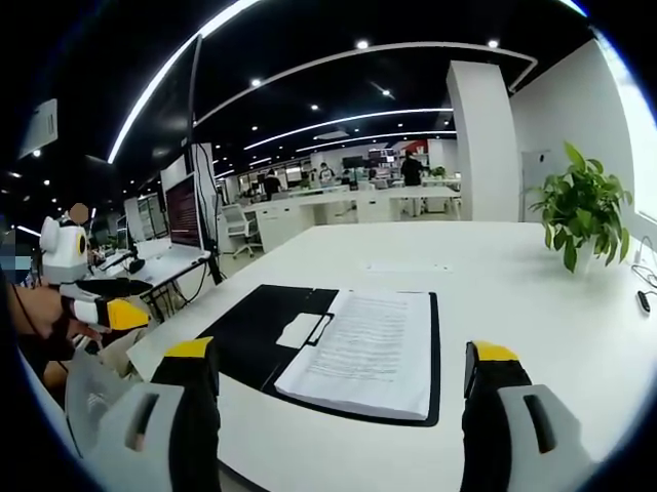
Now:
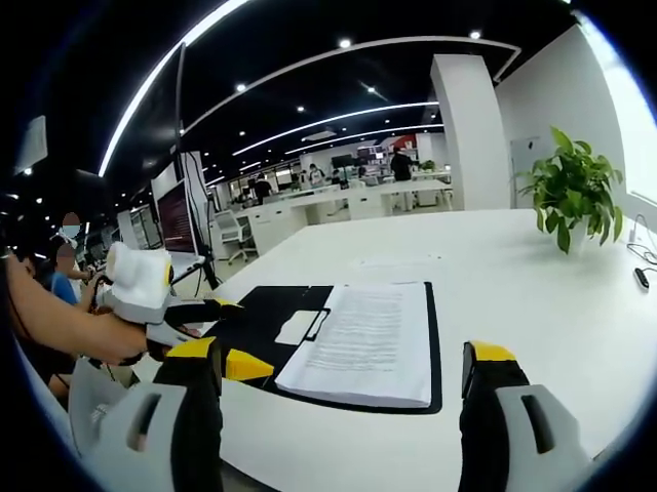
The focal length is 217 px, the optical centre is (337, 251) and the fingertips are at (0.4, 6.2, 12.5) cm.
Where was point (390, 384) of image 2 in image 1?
[390, 395]
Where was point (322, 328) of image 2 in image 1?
[325, 333]
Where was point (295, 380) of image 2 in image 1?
[294, 385]
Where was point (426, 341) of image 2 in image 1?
[427, 353]
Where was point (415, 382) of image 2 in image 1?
[414, 394]
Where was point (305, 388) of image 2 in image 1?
[304, 394]
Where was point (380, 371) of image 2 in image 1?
[380, 381]
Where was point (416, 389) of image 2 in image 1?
[415, 401]
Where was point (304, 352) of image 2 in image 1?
[305, 356]
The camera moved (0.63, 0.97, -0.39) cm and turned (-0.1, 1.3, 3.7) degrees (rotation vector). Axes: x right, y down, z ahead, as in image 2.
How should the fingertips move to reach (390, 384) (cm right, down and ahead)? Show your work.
Same point in image 1: (390, 395)
Lens distortion: too large to triangulate
Depth by eye ~ 23.1 cm
Right of the camera ~ 6.7 cm
Down from the camera ~ 16.9 cm
Offset = (right, down, depth) - fingertips = (6.7, 16.9, 23.1) - (0.4, 6.2, 12.5) = (6.3, 10.7, 10.6) cm
Between the fingers? no
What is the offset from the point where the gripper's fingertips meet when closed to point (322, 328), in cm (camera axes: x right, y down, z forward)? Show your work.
Same point in image 1: (325, 333)
Lens distortion: small
With the camera's turn undone = (325, 333) rotated by (0.1, -1.3, -3.7) degrees = (325, 333)
Shift in y = 333 - 328 = 5 px, too small to triangulate
Depth by eye ~ 37.9 cm
Right of the camera ~ -2.7 cm
Down from the camera ~ 14.1 cm
Offset = (right, down, depth) - fingertips = (-2.7, 14.1, 37.9) - (0.4, 6.2, 12.5) = (-3.1, 7.9, 25.4) cm
Between the fingers? no
